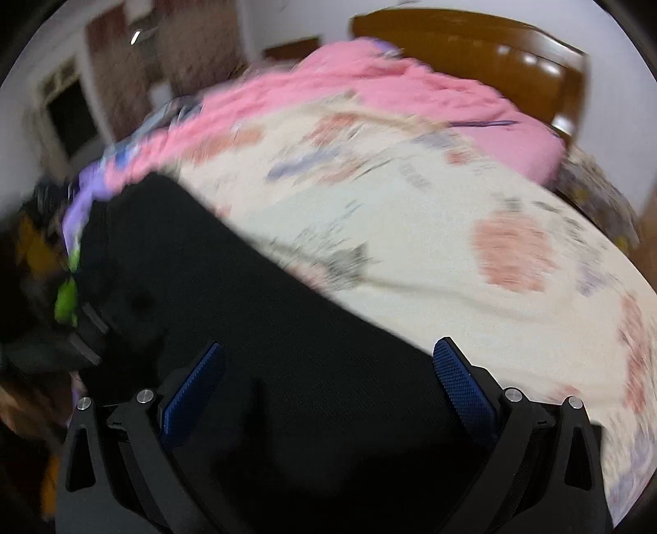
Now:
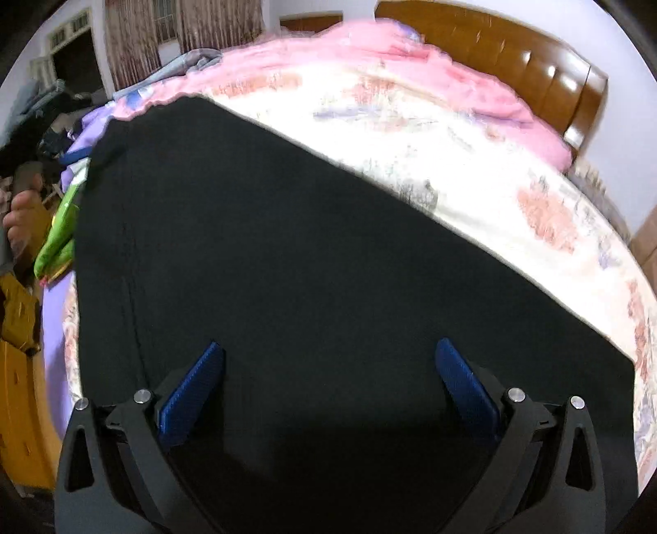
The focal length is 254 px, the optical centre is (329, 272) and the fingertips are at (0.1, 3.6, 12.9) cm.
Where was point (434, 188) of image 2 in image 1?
[368, 256]
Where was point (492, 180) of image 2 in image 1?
[446, 222]
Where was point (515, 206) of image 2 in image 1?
[471, 247]
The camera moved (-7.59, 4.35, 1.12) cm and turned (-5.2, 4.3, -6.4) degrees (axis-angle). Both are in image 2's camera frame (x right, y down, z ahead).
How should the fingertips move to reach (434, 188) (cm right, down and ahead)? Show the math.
Match in image 1: (368, 256)
Lens distortion: too large to triangulate
Depth ≈ 21.2 cm
Right of the camera ≈ 9.7 cm
Down from the camera ≈ -7.8 cm
From the fingertips = (right, down, depth) - fingertips = (9.7, -7.8, 21.2) - (0.1, 3.6, 12.9) = (9.6, -11.4, 8.3) cm
Between the fingers? no
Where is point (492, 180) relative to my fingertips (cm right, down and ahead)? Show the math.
Match in image 1: (446, 222)
Lens distortion: too large to triangulate
Depth ≈ 22.8 cm
Right of the camera ≈ 18.2 cm
Down from the camera ≈ -10.4 cm
From the fingertips = (right, down, depth) - fingertips = (18.2, -10.4, 22.8) - (0.1, 3.6, 12.9) = (18.1, -14.0, 9.9) cm
Between the fingers? no
